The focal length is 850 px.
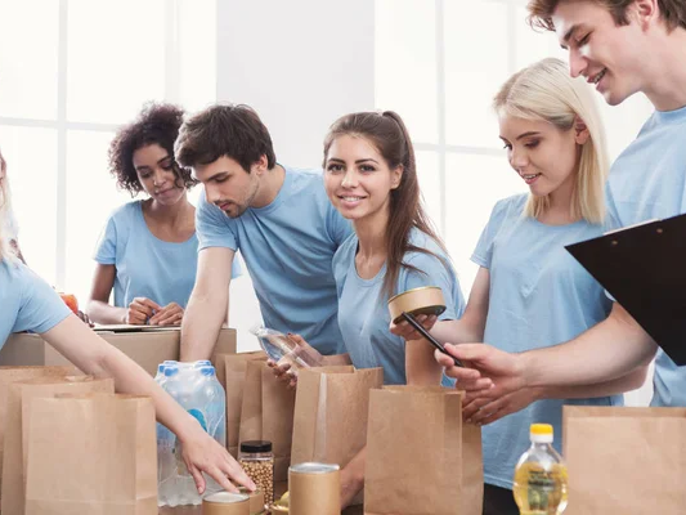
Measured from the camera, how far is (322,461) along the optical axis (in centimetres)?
138

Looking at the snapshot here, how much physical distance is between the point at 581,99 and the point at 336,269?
2.29 ft

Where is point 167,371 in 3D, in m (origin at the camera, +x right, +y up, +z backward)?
(-0.33, -0.22, -1.62)

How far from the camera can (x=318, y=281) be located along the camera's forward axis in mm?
2346

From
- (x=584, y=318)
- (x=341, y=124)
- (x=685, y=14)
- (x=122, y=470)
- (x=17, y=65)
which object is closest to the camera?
(x=122, y=470)

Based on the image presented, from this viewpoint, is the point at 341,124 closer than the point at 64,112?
Yes

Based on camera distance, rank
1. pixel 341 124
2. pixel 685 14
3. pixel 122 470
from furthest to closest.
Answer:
pixel 341 124 > pixel 685 14 > pixel 122 470

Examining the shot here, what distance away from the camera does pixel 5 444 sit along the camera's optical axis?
1330 mm

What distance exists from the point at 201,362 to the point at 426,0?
156 inches

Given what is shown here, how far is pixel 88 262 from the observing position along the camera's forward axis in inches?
171

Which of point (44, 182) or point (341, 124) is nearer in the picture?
point (341, 124)

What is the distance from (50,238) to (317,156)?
4.57 ft

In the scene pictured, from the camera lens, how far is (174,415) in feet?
4.76

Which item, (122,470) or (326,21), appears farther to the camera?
(326,21)

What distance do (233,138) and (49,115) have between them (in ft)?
7.79

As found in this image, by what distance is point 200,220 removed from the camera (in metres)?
2.40

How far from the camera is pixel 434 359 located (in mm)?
1556

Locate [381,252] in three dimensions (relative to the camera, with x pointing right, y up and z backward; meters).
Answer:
(0.08, 0.01, -1.85)

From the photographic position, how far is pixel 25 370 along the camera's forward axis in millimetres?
1541

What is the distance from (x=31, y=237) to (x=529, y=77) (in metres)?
3.15

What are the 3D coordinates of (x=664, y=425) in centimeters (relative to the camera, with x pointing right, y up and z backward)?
(37, -19, -98)

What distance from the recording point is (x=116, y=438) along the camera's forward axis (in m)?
1.12

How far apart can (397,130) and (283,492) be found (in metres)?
0.88
